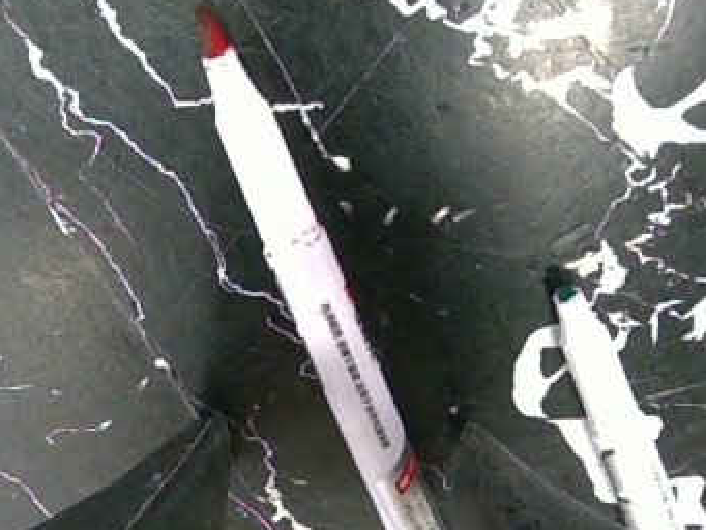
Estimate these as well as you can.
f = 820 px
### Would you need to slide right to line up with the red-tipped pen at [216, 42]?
no

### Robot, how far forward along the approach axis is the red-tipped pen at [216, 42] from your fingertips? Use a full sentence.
In the gripper's forward direction, the gap from the tips to the red-tipped pen at [216, 42] measures 17 mm.

